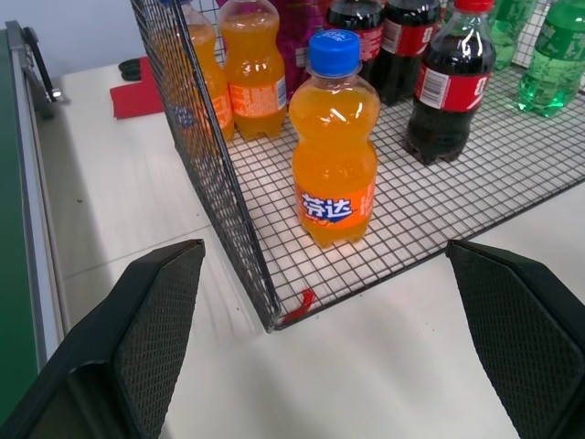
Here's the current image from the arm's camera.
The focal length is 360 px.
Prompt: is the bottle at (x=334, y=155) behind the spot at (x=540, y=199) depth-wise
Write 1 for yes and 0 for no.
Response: 0

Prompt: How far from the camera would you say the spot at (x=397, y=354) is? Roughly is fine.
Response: 25 cm

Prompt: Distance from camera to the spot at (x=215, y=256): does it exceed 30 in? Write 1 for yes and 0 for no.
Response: 0

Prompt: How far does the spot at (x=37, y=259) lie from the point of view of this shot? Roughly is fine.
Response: 25 cm

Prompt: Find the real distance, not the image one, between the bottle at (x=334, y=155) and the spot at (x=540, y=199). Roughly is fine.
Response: 23 cm

